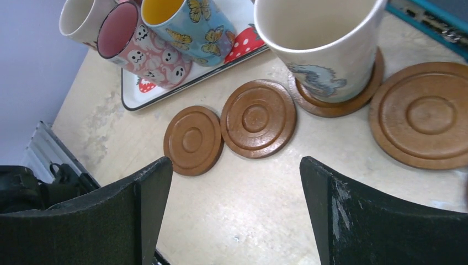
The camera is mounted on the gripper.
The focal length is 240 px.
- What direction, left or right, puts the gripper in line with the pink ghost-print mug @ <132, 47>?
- left
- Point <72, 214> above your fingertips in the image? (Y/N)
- N
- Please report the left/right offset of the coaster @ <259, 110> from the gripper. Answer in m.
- right: 0.030 metres
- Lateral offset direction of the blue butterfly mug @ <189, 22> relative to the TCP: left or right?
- left
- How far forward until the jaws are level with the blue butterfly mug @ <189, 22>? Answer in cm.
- about 21.1 centimetres
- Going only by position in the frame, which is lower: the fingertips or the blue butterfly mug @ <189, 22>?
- the fingertips
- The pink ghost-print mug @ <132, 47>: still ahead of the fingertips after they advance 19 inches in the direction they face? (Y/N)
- N
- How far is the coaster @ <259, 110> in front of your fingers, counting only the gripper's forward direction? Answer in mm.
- about 151 millimetres
